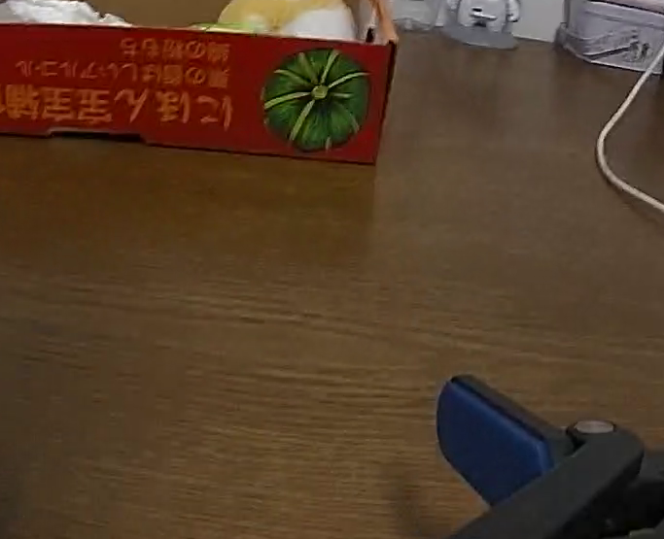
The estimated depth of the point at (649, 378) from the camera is 26.8 cm.
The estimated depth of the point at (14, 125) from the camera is 38.8 cm.
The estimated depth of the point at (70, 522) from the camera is 18.3 cm.
